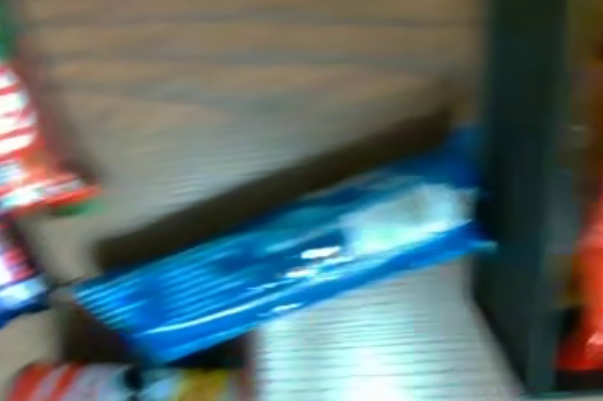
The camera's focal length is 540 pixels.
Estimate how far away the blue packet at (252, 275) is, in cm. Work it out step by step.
Actual size: about 16.0 cm
Endpoints: (116, 330), (475, 187)
Size in the image = sqrt((475 - 116)^2 + (330 - 187)^2) = 386 px
Depth = focal length * actual size / size in the image = 540 * 16.0 / 386 = 22.4 cm
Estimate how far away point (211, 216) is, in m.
0.245
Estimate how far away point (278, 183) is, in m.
0.238
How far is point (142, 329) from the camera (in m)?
0.227
